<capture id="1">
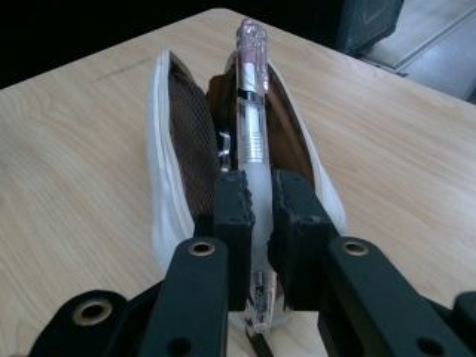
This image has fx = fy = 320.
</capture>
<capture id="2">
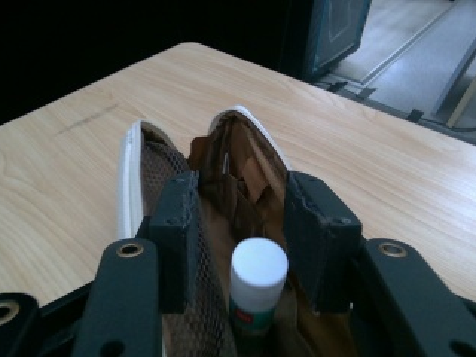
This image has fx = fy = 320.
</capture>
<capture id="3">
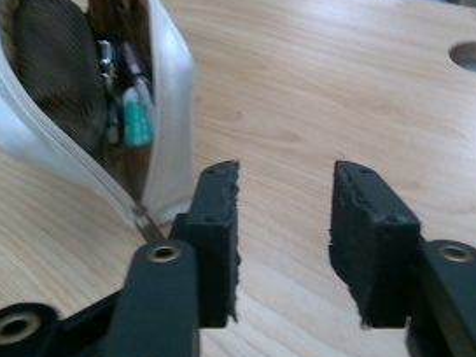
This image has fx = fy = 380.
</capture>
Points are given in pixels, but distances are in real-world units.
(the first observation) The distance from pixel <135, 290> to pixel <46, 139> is 21 cm.
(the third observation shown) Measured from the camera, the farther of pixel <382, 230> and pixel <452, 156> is pixel <452, 156>.
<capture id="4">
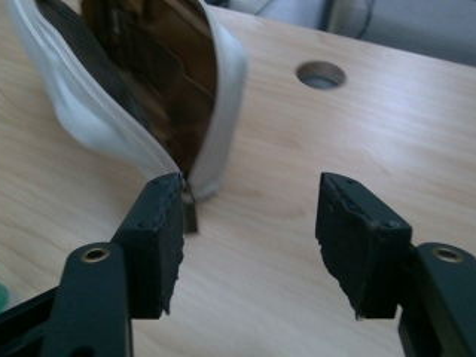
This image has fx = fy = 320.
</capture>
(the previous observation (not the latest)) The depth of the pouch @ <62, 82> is 21 cm.
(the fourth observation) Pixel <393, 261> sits 7 cm from the camera.
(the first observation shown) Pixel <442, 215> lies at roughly 27 cm from the camera.
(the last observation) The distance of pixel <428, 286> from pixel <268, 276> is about 14 cm.
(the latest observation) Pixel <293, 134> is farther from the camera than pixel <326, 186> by 18 cm.
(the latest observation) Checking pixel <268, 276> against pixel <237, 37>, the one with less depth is pixel <268, 276>.
